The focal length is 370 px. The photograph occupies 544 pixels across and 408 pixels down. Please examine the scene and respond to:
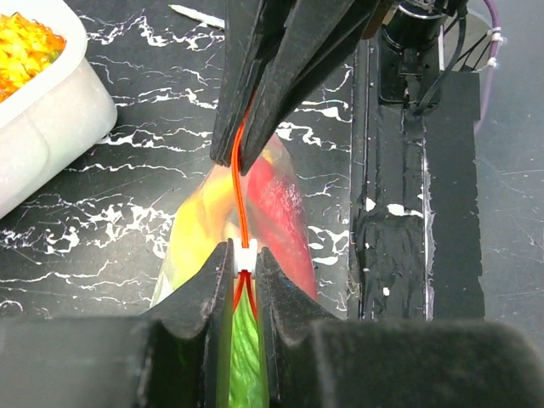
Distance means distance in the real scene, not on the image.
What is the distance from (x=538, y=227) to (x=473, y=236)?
0.069 meters

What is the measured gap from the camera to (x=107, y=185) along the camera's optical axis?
0.432 metres

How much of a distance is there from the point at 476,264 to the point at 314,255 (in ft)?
0.541

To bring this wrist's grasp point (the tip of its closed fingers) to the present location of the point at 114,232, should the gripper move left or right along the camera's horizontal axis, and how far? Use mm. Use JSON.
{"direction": "left", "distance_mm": 172}

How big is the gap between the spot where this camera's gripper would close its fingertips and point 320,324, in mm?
115

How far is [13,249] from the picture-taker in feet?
1.358

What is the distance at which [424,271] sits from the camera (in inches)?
15.31

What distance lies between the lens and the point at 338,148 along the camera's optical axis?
0.434 meters

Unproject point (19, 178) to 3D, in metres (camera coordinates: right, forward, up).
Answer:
(-0.276, 0.382, 0.027)

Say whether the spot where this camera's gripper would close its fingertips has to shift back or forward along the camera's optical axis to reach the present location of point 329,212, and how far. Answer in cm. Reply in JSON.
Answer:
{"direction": "forward", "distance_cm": 26.3}

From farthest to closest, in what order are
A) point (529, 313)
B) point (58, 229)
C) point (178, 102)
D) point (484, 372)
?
point (178, 102)
point (58, 229)
point (529, 313)
point (484, 372)

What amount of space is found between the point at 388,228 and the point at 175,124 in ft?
0.920

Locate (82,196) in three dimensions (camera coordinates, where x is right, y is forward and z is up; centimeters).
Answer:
(-23.0, 43.0, 0.9)

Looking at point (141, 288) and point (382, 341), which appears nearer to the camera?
point (382, 341)

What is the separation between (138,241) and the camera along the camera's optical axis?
411 mm

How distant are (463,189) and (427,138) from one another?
6.9 centimetres

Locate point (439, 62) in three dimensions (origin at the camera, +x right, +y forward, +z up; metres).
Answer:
(0.202, 0.457, 0.172)

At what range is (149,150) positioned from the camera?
17.48 inches

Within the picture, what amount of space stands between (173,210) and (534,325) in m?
0.389

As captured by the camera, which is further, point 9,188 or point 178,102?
point 178,102

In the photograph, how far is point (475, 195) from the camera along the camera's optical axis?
1.345 feet

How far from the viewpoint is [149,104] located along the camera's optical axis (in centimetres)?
46.3

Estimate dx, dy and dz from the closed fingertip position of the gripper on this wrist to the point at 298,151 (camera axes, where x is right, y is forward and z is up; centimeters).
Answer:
(4.2, 28.6, 8.1)

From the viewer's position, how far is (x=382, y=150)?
0.432 m

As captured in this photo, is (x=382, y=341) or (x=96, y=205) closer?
(x=382, y=341)

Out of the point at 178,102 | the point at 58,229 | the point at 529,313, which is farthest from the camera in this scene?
the point at 178,102

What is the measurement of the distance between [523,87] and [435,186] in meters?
0.168
